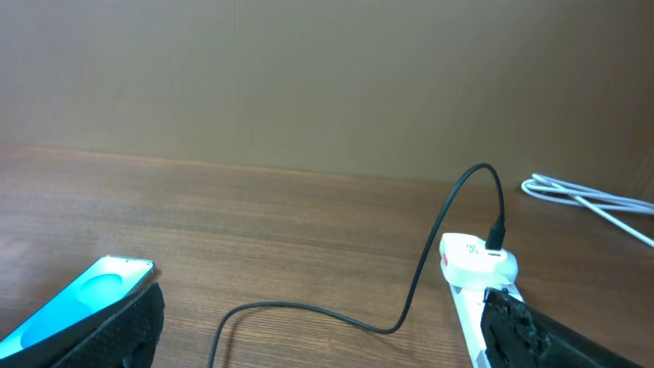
(1) Does the phone sit on the left-hand side of the gripper in this picture?
1: Yes 2: No
Solution: 1: Yes
(2) Does the TCP fall short of the phone after 50 cm along its heading?
1: No 2: Yes
Solution: 1: No
(3) Can you see if the white adapter at (477, 269) is left of the fingertips?
1: Yes 2: No
Solution: 2: No
(4) Robot self-check: advance 35 cm in gripper direction; still short of the white adapter at (477, 269)?
1: Yes 2: No
Solution: 2: No
